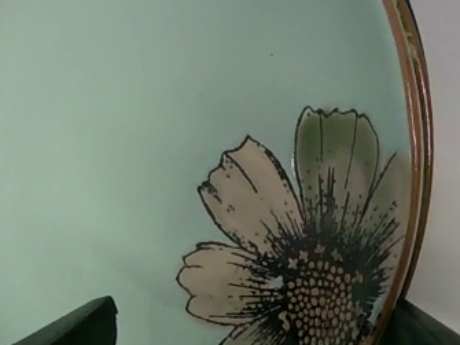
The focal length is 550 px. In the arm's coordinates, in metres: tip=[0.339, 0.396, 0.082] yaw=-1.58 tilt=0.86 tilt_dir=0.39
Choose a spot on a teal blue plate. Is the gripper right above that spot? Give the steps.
Teal blue plate: at (172, 103)
Where the gripper would land: (266, 298)
Error right in the image ≈ -0.038 m
Error up in the image ≈ 0.060 m
Image right, in the arm's axes = (cos(yaw), sin(yaw)) = (cos(-1.58), sin(-1.58)) = (-0.009, -1.000)
Image up, in the arm's axes = (-sin(yaw), cos(yaw)) = (1.000, -0.009)
Move = error right × image right + error up × image up = -0.038 × (-0.009, -1.000) + 0.060 × (1.000, -0.009) = (0.060, 0.037) m
Target = tip + move = (0.339, 0.396) + (0.060, 0.037) = (0.399, 0.433) m
Distance to move = √(0.060² + 0.037²) = 0.070 m
Lined up (within 0.02 m)? 0.070 ≥ 0.02, so no
